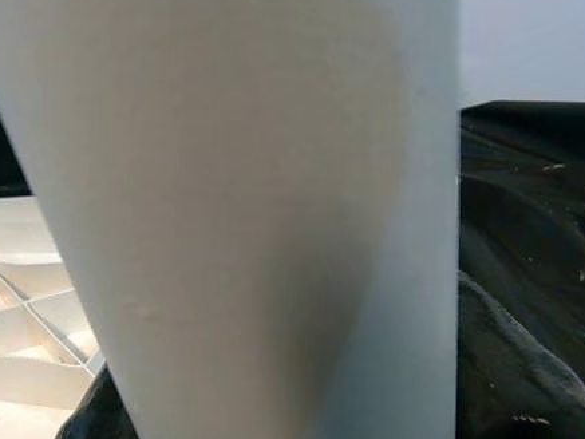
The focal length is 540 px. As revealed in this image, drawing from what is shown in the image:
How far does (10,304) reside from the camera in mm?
358

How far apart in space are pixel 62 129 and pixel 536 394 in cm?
5.5

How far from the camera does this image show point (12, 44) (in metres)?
0.045

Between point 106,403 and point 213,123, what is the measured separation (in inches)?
1.47

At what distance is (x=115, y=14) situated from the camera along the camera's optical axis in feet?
0.139

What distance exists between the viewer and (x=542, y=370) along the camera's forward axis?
0.062m

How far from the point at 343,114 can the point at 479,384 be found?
0.034 meters

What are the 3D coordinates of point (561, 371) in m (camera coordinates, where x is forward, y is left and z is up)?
(0.063, -0.030, -0.017)

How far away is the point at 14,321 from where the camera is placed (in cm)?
33.7

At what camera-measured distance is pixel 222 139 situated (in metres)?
0.047

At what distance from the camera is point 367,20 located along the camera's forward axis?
1.86 inches

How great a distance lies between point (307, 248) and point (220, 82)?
18 mm

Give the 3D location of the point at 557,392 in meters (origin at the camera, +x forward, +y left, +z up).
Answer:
(0.060, -0.028, -0.018)

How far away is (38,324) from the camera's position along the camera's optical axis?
339mm

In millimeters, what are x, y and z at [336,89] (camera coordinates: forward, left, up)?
(48, -4, 11)

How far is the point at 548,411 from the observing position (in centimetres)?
5.8
